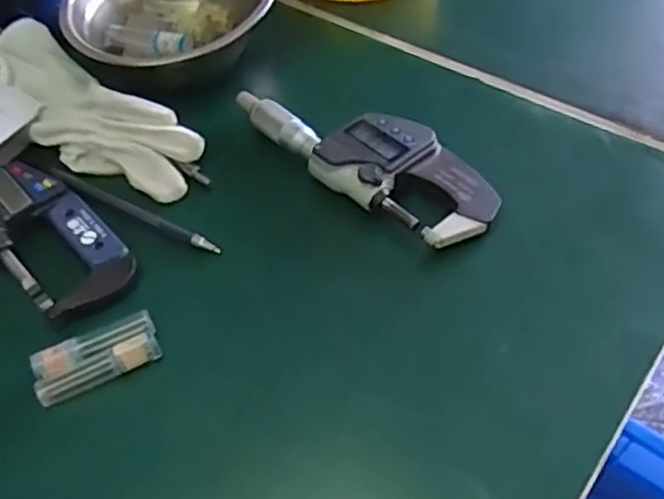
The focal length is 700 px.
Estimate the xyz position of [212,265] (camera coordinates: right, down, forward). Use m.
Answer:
(-0.061, 0.008, 0.353)

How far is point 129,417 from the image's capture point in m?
0.315

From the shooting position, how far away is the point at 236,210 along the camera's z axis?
37.3 centimetres

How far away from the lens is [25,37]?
438mm

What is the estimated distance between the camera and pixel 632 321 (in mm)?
322

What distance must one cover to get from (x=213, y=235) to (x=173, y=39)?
13.9 centimetres

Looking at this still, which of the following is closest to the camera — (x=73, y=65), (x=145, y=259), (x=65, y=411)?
(x=65, y=411)

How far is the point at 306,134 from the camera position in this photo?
0.381 meters

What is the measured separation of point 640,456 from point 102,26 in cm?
65.6

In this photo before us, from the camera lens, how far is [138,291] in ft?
1.125

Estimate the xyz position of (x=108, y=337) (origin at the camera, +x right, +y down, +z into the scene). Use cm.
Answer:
(-10.5, 4.1, 32.5)

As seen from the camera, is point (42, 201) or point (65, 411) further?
point (42, 201)

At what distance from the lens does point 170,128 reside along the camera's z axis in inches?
15.03

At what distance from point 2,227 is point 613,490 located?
30.18 inches

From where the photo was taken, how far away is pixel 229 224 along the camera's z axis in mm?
368

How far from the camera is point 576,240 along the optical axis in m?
0.349

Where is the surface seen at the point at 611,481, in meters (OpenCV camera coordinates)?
(0.331, 0.275, 0.846)

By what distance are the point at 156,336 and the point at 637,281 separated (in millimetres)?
228

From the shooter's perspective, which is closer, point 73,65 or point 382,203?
point 382,203

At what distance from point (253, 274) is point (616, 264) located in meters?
0.175

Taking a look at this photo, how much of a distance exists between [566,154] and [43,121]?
293 millimetres

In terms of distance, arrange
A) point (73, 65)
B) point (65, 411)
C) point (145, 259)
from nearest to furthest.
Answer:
point (65, 411) → point (145, 259) → point (73, 65)
